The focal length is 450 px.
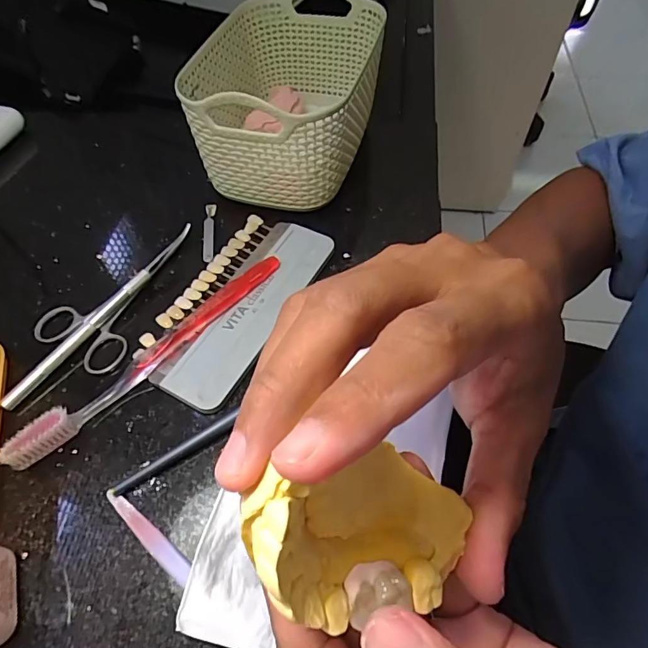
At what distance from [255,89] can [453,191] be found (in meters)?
1.037

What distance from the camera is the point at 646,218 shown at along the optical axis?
295mm

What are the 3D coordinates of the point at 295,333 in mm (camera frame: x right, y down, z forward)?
(-7, 2, 111)

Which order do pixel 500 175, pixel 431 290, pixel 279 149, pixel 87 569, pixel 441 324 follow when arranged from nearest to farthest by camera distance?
1. pixel 441 324
2. pixel 431 290
3. pixel 87 569
4. pixel 279 149
5. pixel 500 175

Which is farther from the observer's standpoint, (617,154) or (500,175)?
(500,175)

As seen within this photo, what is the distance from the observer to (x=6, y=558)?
0.197 meters

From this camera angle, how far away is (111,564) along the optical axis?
0.207m

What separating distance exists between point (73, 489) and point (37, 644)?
0.067 metres

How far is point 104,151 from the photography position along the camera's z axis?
0.397 m

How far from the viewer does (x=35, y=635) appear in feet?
0.624

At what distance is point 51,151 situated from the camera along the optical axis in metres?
0.405

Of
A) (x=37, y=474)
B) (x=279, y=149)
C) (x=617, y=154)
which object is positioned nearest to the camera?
(x=37, y=474)

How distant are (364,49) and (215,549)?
37.9 centimetres

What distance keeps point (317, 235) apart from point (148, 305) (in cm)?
12.5

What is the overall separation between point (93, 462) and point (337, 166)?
0.238m

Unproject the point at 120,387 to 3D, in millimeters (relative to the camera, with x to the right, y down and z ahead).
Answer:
(-118, 37, 256)

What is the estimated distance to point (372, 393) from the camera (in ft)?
0.306

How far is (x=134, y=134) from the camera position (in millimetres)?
403

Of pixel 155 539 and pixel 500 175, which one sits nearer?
pixel 155 539

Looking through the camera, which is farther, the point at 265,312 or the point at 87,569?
the point at 265,312

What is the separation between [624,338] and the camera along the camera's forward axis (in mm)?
323

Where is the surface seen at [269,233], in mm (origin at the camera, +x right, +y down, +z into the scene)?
(-40, -65, 325)

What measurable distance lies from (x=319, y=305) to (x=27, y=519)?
0.210 metres
